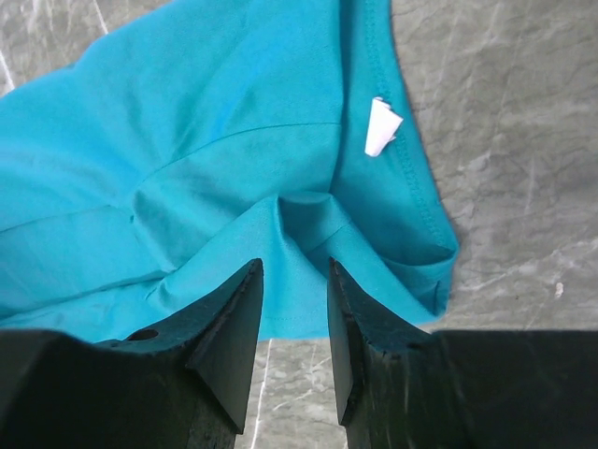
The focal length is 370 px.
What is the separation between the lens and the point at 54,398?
0.04 metres

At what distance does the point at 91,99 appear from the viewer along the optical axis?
250 millimetres

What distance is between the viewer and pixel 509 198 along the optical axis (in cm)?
19.6

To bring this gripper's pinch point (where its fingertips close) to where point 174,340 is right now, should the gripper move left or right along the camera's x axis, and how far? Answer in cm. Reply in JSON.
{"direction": "left", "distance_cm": 2.0}

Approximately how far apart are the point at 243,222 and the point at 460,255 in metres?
0.13

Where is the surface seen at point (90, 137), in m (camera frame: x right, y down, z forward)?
(-0.155, -0.061, 0.262)

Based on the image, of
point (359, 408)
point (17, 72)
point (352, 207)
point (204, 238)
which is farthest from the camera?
point (17, 72)

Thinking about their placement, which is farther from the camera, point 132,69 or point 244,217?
point 132,69

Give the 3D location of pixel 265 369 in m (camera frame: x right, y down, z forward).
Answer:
(-0.032, 0.116, 0.291)

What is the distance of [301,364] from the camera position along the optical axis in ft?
0.91

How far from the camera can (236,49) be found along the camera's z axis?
21.7cm

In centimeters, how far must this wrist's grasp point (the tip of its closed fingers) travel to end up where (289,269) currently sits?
4.7

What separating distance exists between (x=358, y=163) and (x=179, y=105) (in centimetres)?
12.1

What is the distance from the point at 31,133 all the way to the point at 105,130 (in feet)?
0.26

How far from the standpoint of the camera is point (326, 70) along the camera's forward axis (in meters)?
0.20

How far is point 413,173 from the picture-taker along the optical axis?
20.6 cm

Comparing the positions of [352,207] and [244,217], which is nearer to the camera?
[244,217]

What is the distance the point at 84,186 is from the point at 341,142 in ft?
0.65

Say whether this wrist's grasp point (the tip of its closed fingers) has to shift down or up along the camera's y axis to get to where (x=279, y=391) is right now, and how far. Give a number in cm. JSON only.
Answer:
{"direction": "down", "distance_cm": 11.7}

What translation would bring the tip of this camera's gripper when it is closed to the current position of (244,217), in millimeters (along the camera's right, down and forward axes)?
(-29, -21, 52)

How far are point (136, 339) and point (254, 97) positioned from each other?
0.576 feet

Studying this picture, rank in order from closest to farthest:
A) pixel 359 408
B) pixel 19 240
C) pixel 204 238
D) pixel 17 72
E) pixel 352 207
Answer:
1. pixel 359 408
2. pixel 352 207
3. pixel 204 238
4. pixel 17 72
5. pixel 19 240

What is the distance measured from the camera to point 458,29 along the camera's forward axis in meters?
0.18

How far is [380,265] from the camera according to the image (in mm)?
198

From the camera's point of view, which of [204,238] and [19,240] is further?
[19,240]

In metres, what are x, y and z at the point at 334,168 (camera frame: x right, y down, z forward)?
(0.016, -0.031, 0.216)

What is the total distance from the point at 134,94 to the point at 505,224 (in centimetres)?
24.1
